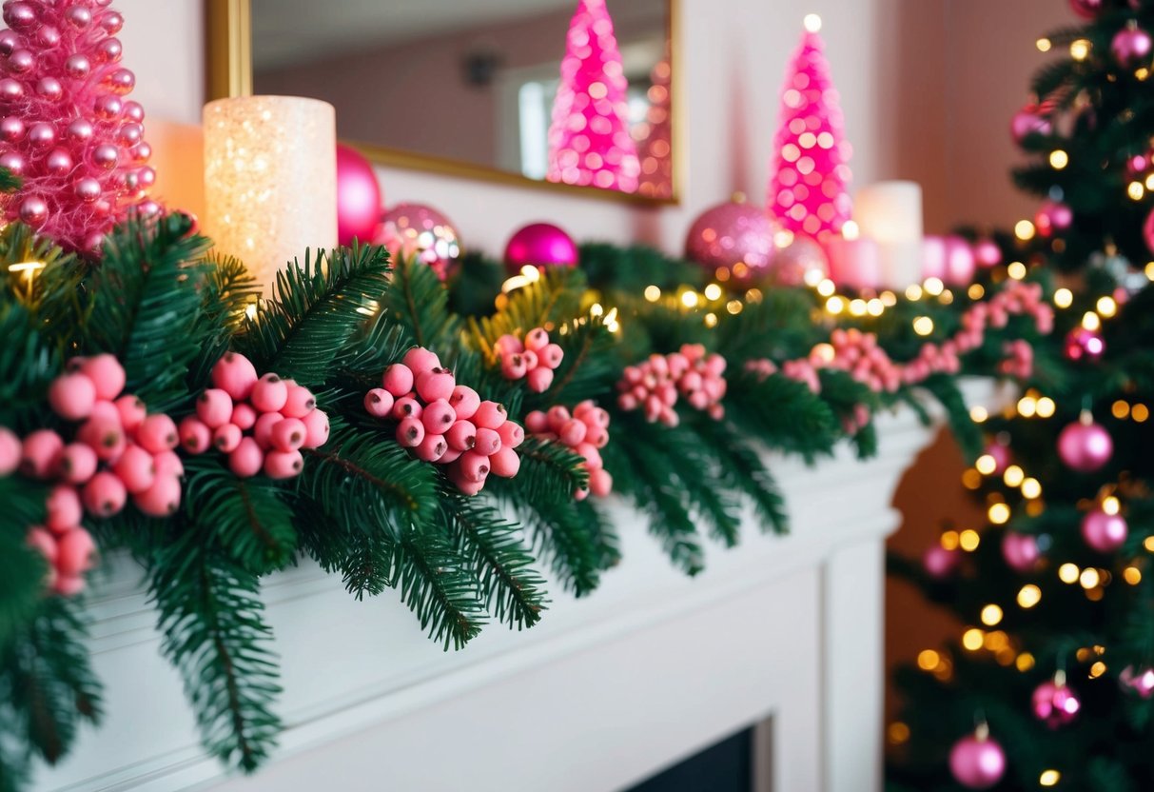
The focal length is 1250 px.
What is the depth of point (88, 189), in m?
0.686
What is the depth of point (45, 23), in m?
0.684
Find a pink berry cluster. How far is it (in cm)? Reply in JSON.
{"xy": [445, 421], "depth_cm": 60.4}
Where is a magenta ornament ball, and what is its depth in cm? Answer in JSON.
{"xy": [356, 196], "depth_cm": 83.4}
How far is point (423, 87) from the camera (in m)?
1.033
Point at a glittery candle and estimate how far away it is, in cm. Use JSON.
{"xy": [269, 179], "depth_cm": 73.0}
